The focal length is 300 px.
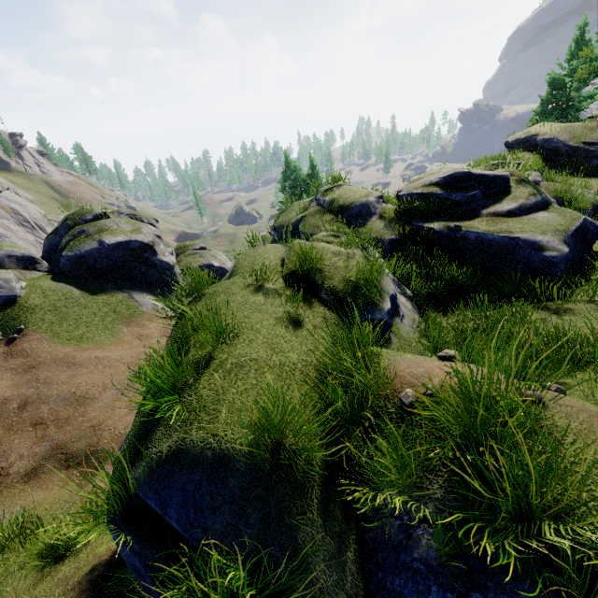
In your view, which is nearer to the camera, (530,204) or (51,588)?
(51,588)

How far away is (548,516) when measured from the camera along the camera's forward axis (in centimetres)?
219

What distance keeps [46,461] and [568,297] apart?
13588 millimetres

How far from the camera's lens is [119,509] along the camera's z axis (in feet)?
10.2

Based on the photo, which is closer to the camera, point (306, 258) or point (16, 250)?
point (306, 258)

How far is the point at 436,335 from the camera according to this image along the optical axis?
5.65 meters

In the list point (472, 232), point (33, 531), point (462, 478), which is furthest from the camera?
point (472, 232)

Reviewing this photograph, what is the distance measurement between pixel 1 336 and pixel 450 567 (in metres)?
16.6

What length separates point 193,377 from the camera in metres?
3.97

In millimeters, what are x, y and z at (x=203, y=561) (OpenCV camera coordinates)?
(-925, 2532, 2889)

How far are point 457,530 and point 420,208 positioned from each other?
10.5 metres

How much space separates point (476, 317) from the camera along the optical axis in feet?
23.6

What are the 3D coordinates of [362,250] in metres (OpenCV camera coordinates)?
(1.61, -1.23, 7.62)

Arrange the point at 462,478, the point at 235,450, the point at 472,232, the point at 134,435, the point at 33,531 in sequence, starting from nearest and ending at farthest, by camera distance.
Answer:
the point at 462,478
the point at 235,450
the point at 134,435
the point at 33,531
the point at 472,232

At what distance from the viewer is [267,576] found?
9.03 feet

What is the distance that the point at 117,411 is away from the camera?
30.2ft

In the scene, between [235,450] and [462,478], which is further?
[235,450]

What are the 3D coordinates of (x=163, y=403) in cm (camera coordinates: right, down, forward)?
(-163, 126, 361)

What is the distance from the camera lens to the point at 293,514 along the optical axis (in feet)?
9.65

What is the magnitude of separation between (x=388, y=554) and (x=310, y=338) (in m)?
2.95

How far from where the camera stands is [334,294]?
6172mm

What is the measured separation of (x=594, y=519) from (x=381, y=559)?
5.92 ft

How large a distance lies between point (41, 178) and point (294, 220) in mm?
84468
